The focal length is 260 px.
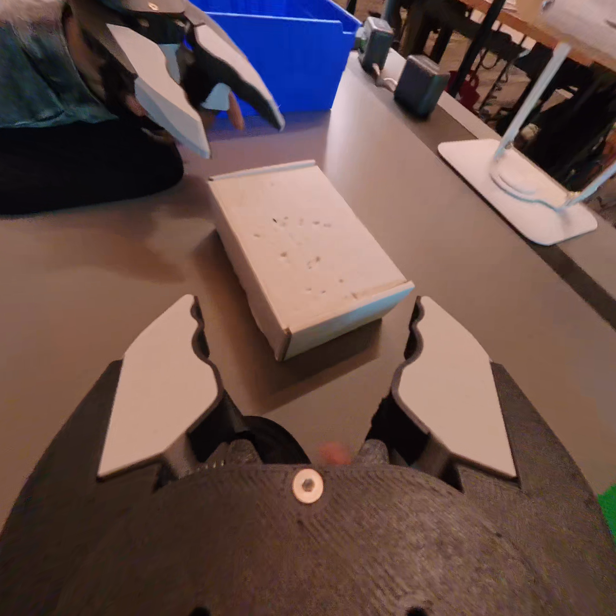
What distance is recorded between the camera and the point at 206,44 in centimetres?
20.3

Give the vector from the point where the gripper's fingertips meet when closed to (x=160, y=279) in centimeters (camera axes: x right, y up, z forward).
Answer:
(-12.6, 1.6, 7.6)

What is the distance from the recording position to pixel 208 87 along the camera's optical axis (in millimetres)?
228

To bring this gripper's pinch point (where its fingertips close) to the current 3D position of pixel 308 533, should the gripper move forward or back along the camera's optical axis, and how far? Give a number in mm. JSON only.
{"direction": "back", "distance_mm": 101}

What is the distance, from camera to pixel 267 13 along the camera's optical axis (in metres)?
0.430

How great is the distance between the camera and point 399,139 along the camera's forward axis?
0.416 meters

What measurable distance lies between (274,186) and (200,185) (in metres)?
0.112

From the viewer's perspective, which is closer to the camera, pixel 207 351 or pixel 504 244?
pixel 207 351

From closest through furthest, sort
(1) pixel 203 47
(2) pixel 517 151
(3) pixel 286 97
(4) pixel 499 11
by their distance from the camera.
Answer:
(1) pixel 203 47, (3) pixel 286 97, (2) pixel 517 151, (4) pixel 499 11

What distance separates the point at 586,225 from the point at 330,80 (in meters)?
0.429

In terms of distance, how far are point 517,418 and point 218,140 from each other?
0.397 meters

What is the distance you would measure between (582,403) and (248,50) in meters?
0.504

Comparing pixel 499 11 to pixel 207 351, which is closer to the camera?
pixel 207 351

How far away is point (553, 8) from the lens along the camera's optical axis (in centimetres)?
28.4

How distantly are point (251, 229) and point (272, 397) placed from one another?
0.412 ft

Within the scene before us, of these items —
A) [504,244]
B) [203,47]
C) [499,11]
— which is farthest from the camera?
[499,11]

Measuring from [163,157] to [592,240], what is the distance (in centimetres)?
56.6

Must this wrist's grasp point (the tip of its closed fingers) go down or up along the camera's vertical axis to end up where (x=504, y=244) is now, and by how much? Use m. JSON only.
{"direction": "up", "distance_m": 0.071}

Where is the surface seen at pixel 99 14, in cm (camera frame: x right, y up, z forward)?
(-13.2, 18.7, 16.4)

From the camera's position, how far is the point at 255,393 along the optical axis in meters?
0.189

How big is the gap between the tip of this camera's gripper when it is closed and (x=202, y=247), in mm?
148

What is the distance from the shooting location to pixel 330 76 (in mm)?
375

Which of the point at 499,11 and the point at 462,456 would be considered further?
the point at 499,11

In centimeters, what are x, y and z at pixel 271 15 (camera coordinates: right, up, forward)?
(-6.1, 49.1, 43.3)

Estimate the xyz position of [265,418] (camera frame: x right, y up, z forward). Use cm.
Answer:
(-2.9, -7.5, 17.6)

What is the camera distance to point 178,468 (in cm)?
6.2

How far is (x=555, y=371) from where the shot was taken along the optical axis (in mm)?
244
